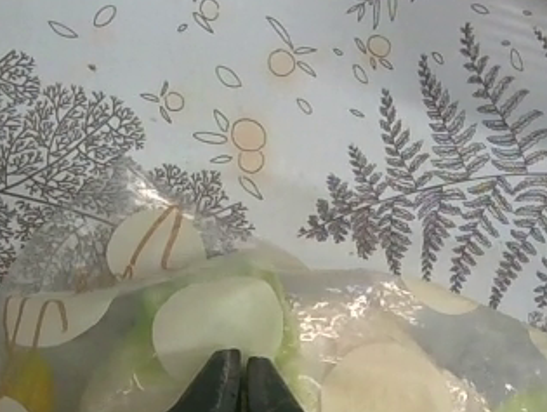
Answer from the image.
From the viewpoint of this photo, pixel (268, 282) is 15.8 cm away.
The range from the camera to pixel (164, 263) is 19.3 cm.
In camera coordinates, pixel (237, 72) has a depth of 20.9 cm.
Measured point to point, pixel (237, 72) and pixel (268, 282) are 7.7 cm apart.
